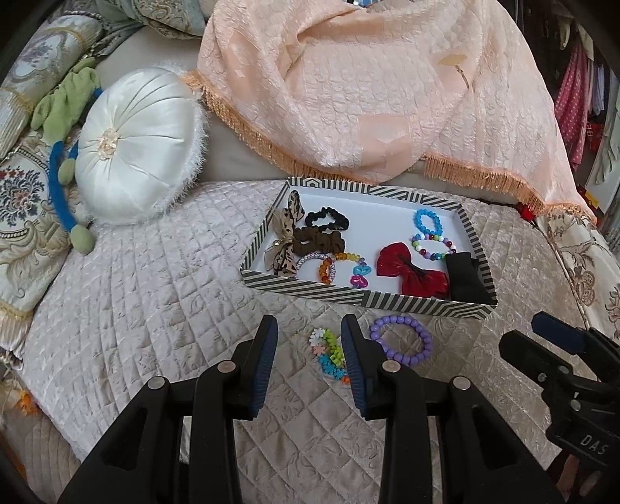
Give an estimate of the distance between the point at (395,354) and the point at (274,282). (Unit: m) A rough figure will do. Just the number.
0.16
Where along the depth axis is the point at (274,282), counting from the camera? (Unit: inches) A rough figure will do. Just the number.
11
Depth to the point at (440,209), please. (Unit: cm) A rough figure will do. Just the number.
39
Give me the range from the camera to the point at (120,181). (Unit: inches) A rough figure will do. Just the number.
14
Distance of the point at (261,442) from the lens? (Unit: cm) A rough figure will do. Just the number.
17
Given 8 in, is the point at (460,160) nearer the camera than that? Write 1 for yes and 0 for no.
0
